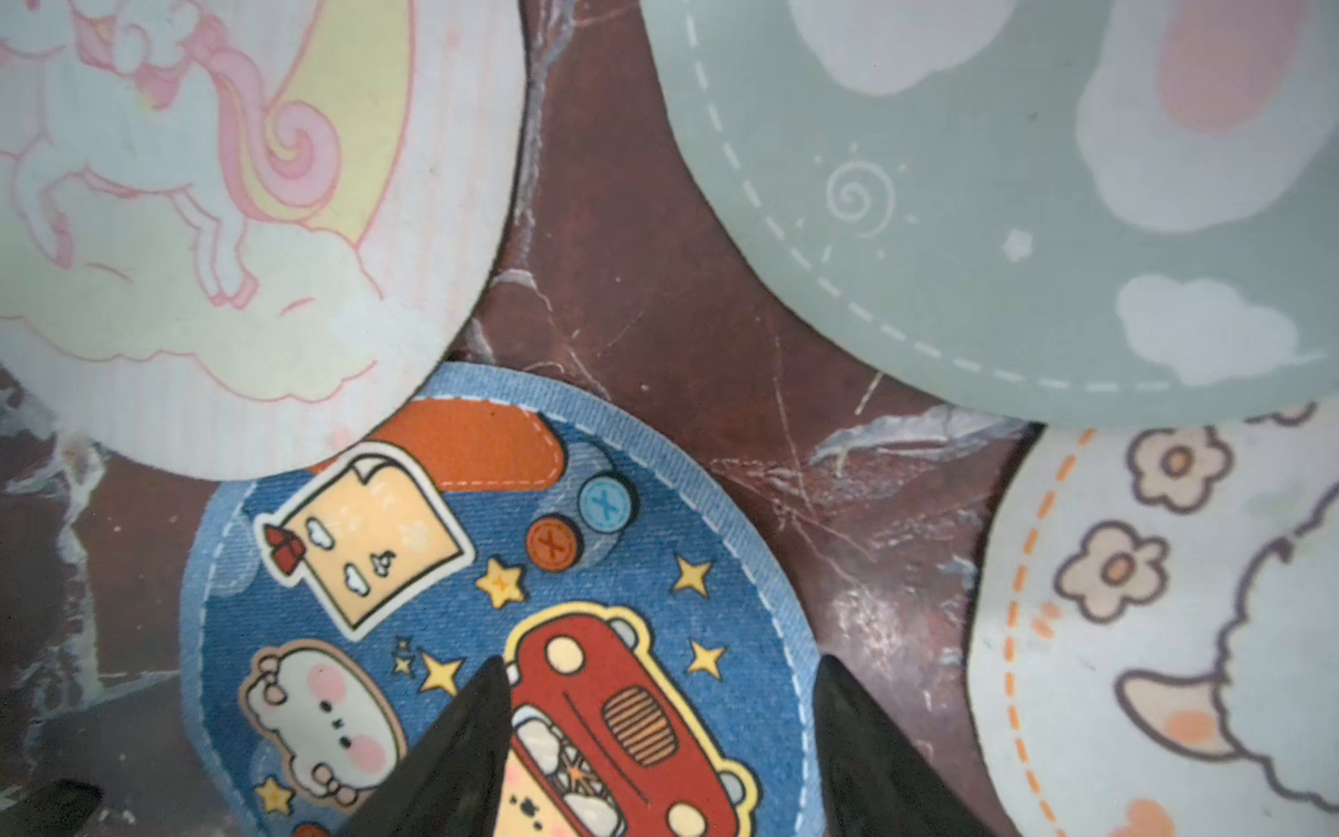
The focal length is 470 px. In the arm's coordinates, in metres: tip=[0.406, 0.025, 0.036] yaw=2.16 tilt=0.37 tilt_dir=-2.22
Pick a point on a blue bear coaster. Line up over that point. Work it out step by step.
Blue bear coaster: pixel (513, 527)
Spot straight below the gripper: (670, 624)
Error right in the picture ~ -0.040 m
Error up in the picture ~ 0.022 m
Picture right, in the arm's axes = (cos(yaw), sin(yaw)) = (cos(2.16), sin(2.16)) = (-0.556, 0.831)
Picture up, in the arm's axes = (-sin(yaw), cos(yaw)) = (-0.831, -0.556)
Move = error right * picture right + error up * picture up = -0.040 * (-0.556, 0.831) + 0.022 * (-0.831, -0.556) = (0.004, -0.045) m
New position = tip + move = (0.406, 0.025) + (0.004, -0.045) = (0.410, -0.020) m
Distance to move = sqrt(0.004**2 + (-0.045)**2) = 0.045 m
Lined up to begin with (within 0.02 m)? 0.045 >= 0.02, so no
